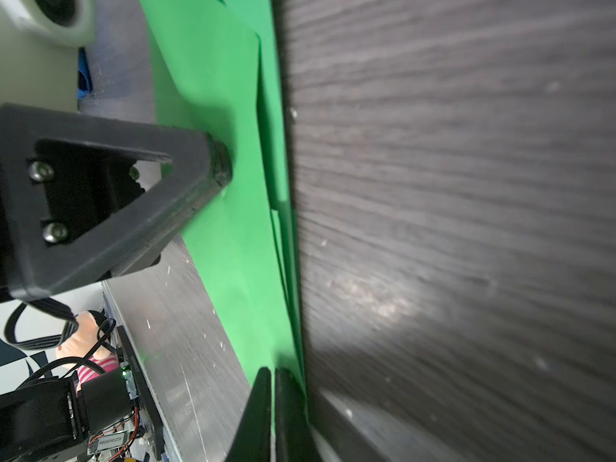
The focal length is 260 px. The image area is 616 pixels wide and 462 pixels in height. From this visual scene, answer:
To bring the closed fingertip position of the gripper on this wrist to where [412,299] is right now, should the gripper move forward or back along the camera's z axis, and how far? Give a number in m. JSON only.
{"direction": "back", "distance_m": 0.034}

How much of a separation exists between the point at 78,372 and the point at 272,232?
514mm

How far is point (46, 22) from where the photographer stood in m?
0.10

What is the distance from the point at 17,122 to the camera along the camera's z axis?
80 millimetres

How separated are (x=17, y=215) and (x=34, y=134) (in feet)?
0.09

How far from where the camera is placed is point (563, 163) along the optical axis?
1.62 inches

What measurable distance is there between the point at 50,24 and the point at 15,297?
0.11 meters

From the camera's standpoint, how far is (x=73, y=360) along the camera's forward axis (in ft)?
1.20

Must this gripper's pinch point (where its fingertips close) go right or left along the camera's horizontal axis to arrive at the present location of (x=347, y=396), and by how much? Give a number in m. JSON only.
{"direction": "right", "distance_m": 0.025}

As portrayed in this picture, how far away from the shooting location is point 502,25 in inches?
1.68

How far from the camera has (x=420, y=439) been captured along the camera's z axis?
0.209 feet

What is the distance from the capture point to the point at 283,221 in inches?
3.17

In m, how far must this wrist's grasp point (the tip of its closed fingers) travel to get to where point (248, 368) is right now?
0.02

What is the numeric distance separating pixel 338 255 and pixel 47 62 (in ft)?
0.49

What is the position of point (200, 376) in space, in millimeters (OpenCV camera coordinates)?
(-72, 91, 164)

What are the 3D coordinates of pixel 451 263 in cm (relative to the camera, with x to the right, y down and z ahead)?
(2.7, 0.6, 5.3)

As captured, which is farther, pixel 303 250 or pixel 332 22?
pixel 303 250

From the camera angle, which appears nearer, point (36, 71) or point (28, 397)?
point (36, 71)

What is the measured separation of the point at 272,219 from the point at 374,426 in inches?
2.42

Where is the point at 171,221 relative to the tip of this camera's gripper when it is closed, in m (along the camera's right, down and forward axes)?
(-0.039, -0.055, 0.001)

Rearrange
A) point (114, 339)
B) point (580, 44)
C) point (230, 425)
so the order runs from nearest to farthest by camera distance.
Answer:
point (580, 44)
point (230, 425)
point (114, 339)

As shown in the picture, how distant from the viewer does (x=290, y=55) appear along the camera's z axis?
2.66 inches

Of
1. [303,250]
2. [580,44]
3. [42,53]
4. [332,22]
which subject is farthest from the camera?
[42,53]

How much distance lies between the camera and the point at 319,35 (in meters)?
0.06

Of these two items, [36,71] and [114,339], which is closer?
[36,71]

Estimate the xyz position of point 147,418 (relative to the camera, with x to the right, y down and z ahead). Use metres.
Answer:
(-0.199, 0.218, 0.296)

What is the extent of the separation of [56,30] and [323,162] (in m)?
0.13
